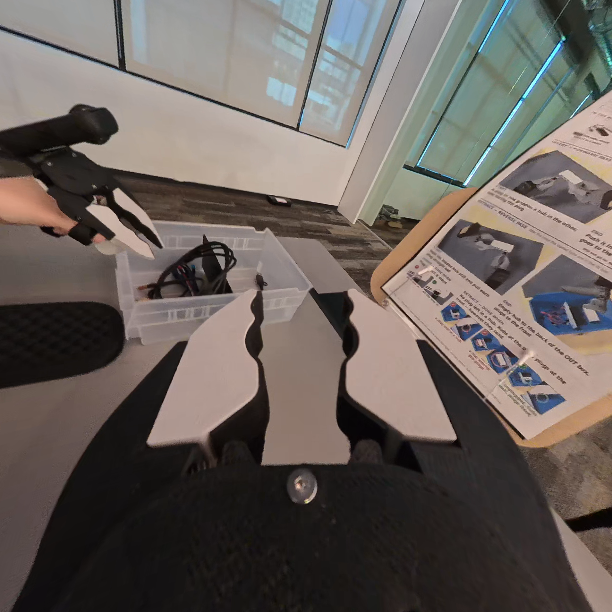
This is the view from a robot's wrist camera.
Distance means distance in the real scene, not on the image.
Question: How far do you reckon the spot at (135, 168) is from the spot at (147, 126)?
Answer: 0.37 metres

Question: Is it the case that the spot at (470, 118) is closer to the camera than the spot at (135, 168)? Answer yes or no.
Answer: no

Question: What distance is there between the spot at (470, 118) and the spot at (306, 140)?
Answer: 2.76 metres

